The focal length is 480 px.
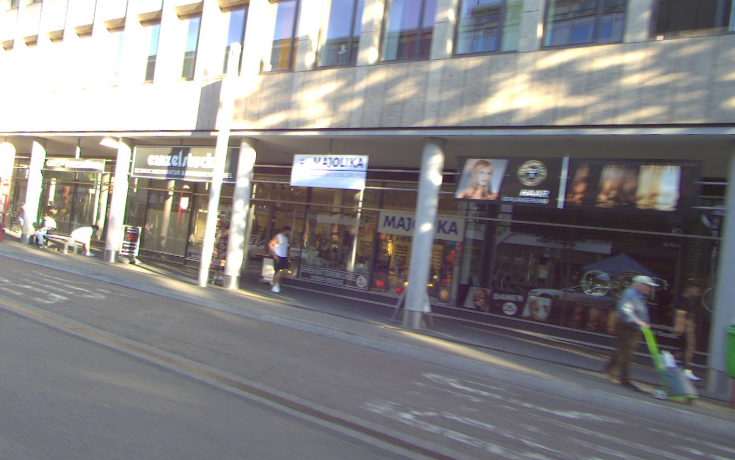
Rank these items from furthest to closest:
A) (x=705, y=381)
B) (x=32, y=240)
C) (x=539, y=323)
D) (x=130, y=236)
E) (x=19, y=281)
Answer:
(x=32, y=240)
(x=130, y=236)
(x=539, y=323)
(x=19, y=281)
(x=705, y=381)

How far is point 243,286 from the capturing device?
44.7 feet

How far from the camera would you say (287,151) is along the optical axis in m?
13.5

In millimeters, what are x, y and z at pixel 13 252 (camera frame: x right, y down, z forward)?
(-10272, 615, 13200)

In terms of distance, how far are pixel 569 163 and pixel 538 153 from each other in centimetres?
140

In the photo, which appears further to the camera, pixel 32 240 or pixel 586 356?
pixel 32 240

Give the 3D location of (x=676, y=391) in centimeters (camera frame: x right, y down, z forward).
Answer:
(399, 201, 646)

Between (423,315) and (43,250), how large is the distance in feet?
44.6

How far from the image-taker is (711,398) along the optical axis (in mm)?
7293

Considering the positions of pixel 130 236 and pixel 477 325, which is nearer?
pixel 477 325

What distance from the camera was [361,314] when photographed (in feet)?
35.9

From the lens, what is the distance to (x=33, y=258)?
1258 cm

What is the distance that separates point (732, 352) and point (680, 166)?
9.79 feet

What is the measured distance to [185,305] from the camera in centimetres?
939

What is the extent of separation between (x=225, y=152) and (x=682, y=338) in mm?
10290

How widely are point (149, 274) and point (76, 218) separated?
10.7 m

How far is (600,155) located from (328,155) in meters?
6.71

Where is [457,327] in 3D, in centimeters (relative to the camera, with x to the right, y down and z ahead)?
(204, 214, 1105)

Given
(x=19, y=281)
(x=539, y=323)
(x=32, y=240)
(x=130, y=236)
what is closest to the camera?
(x=19, y=281)

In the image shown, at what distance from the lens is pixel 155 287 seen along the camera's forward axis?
10.3m

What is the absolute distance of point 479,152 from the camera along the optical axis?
1085 centimetres

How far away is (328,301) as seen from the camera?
42.2ft
